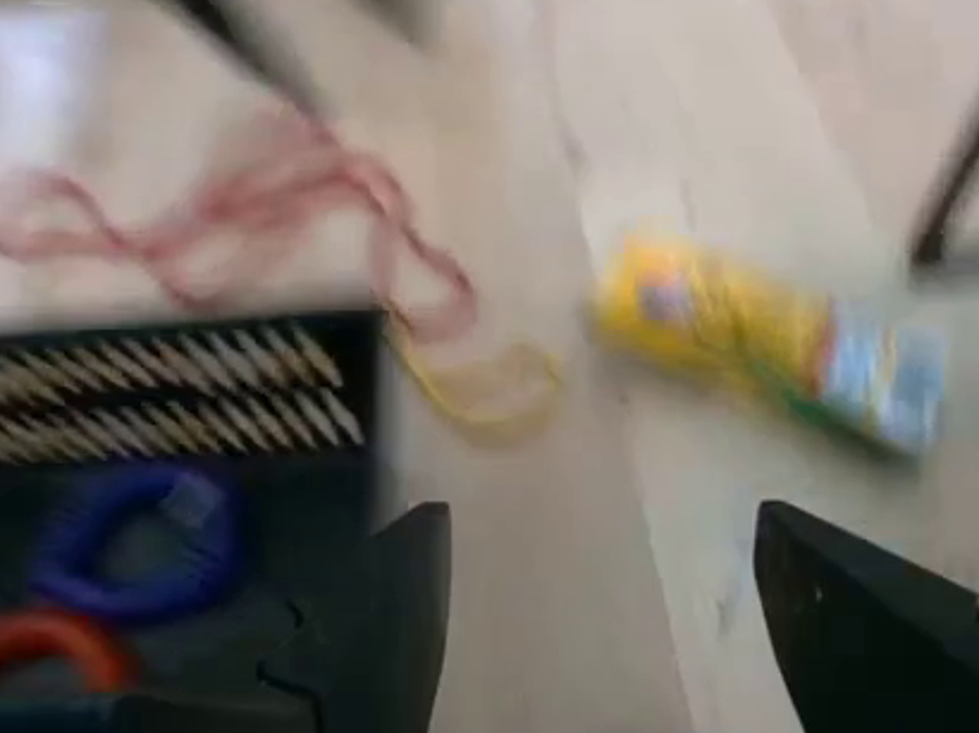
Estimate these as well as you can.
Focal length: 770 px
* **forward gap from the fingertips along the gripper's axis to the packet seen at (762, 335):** 0.098 meters
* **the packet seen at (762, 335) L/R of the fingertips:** right
